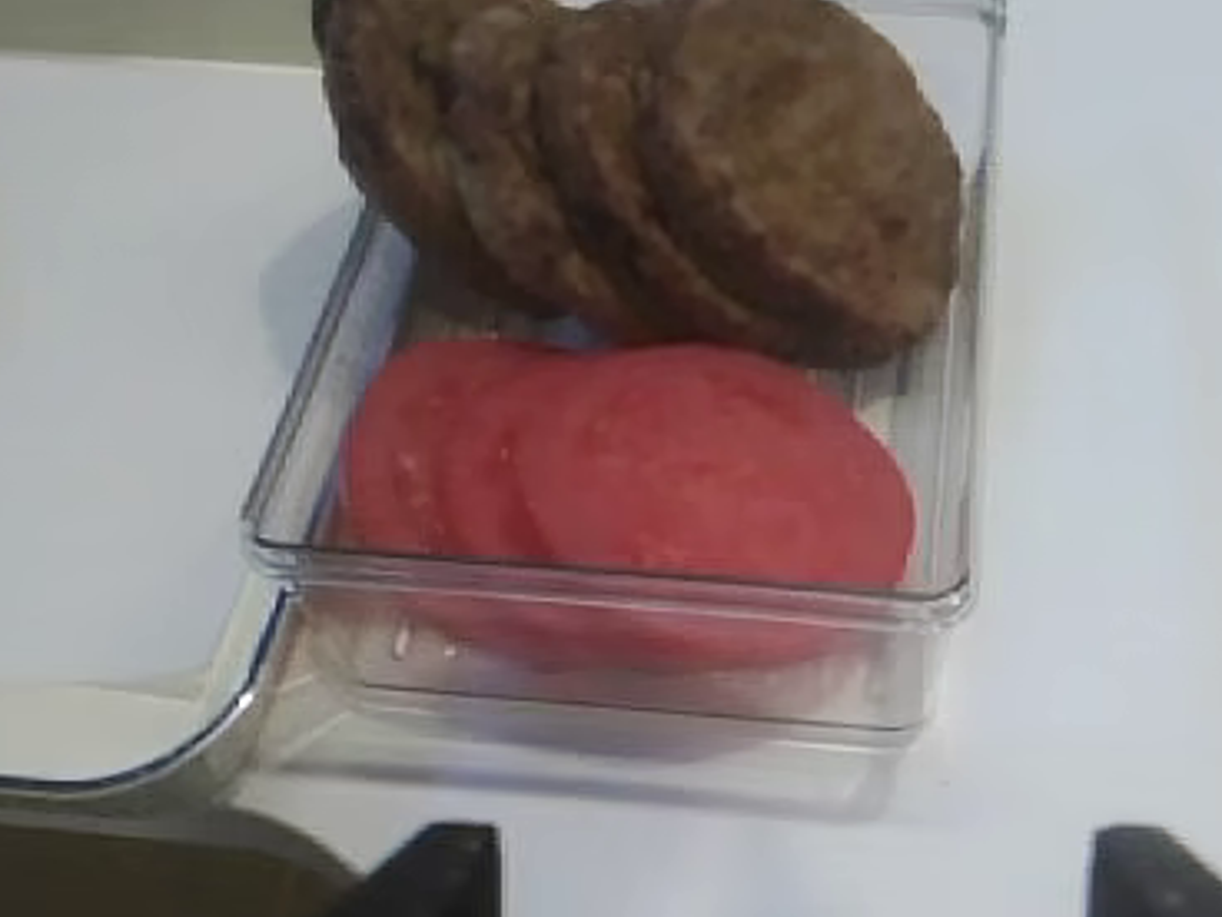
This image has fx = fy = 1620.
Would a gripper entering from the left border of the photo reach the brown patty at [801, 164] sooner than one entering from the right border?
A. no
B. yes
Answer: A
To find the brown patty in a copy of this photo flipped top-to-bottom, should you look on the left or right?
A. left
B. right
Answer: B
